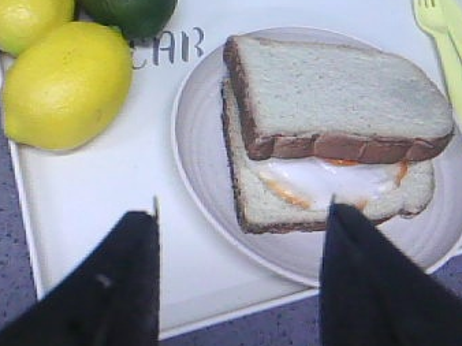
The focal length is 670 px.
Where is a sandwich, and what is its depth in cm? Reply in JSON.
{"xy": [342, 123], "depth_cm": 39.6}
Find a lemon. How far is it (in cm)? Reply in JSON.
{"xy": [66, 86], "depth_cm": 36.7}
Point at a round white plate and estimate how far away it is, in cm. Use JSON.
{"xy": [427, 237], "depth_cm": 41.8}
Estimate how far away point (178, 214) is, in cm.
40.1
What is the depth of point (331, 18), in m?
0.523
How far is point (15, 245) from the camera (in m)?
0.368
